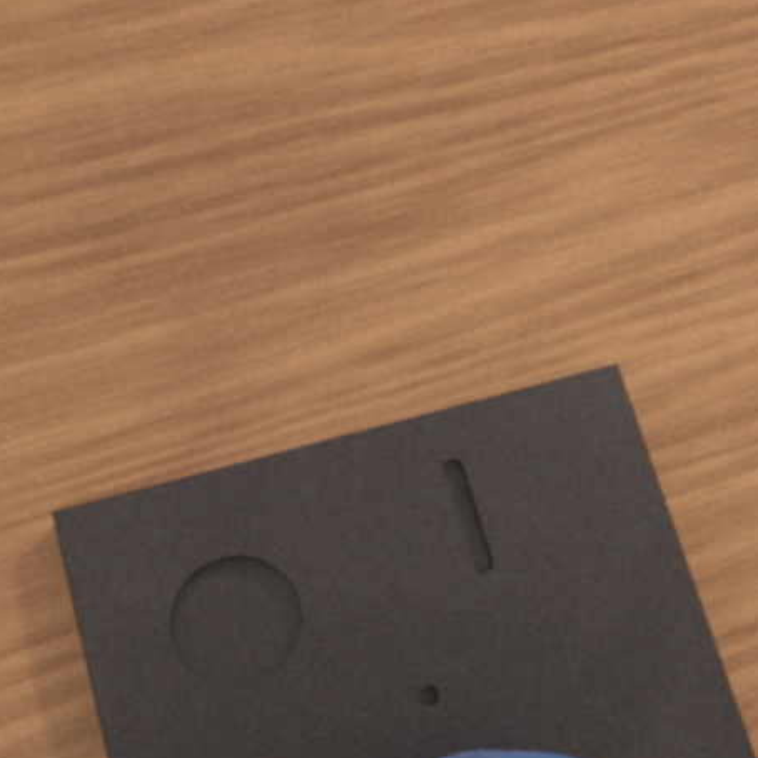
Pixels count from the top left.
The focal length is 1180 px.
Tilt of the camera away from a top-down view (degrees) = 18
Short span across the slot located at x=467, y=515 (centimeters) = 0.5
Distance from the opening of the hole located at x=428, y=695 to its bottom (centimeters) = 0.5
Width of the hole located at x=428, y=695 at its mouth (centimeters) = 0.4
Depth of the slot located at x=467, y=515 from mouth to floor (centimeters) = 0.4
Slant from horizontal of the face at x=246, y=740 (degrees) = 0
